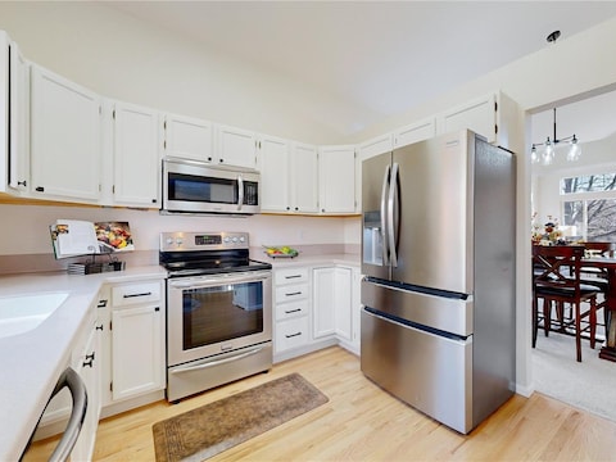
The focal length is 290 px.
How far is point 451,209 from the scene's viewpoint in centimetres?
168

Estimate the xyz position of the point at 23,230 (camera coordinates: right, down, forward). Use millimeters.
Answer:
(-1943, -4, 2300)

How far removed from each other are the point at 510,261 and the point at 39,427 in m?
2.38

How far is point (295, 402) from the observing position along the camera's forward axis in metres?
2.10

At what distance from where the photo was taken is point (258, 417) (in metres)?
1.96

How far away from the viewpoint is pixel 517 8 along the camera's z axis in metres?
2.05

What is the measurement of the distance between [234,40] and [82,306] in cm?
253

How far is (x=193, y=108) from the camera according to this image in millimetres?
2937

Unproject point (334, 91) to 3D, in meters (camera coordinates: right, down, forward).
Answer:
(0.36, -1.72, 3.56)

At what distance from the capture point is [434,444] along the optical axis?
5.24ft

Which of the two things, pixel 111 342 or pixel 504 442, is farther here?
pixel 111 342

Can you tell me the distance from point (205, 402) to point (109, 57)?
282cm

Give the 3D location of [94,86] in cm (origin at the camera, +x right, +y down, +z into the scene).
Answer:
(-165, -114, 254)

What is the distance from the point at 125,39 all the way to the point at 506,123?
3.14 meters

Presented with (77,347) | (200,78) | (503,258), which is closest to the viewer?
(77,347)

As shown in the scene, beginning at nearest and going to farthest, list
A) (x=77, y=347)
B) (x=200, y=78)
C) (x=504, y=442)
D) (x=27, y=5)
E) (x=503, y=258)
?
(x=77, y=347), (x=504, y=442), (x=503, y=258), (x=27, y=5), (x=200, y=78)

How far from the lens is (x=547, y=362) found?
238 centimetres

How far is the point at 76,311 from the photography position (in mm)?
1270

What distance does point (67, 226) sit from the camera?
7.24ft

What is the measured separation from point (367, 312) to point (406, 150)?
1.29m

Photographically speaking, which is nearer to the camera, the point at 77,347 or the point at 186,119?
the point at 77,347

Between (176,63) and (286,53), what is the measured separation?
1.02 m

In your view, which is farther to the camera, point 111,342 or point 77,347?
point 111,342
